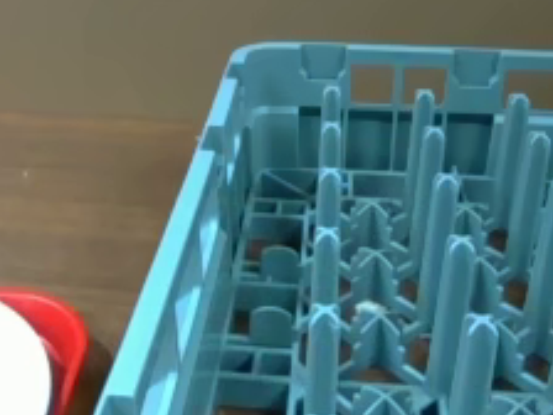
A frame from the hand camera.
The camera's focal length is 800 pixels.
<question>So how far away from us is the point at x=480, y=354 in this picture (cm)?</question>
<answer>26.8 cm</answer>
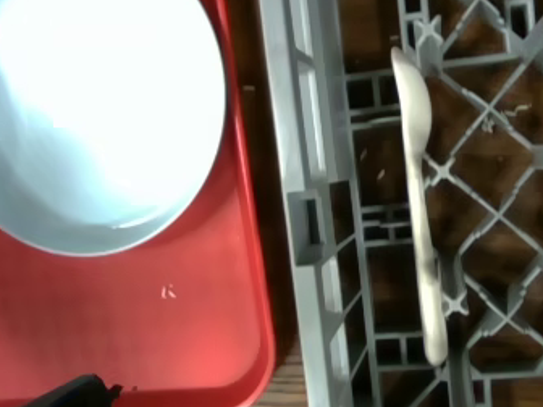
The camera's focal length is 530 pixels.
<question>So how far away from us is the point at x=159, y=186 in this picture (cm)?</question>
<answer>32.5 cm</answer>
